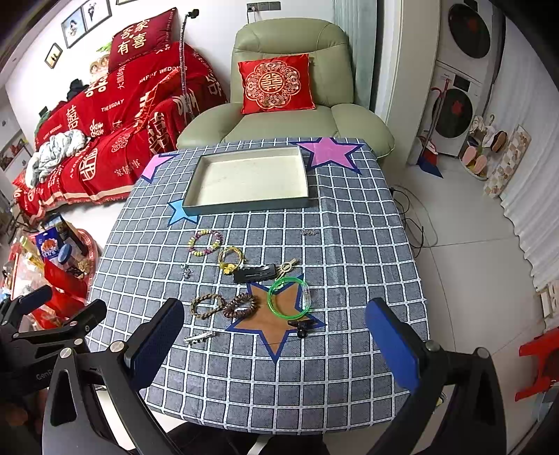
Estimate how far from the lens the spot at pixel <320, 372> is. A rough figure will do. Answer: Approx. 0.29 meters.
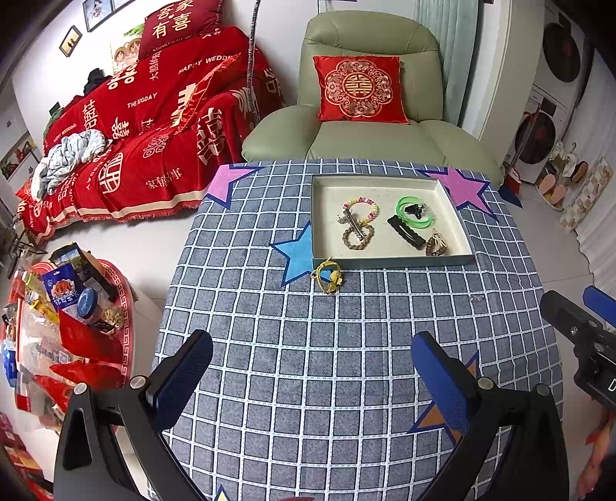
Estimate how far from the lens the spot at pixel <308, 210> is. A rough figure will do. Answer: Approx. 0.27 meters.
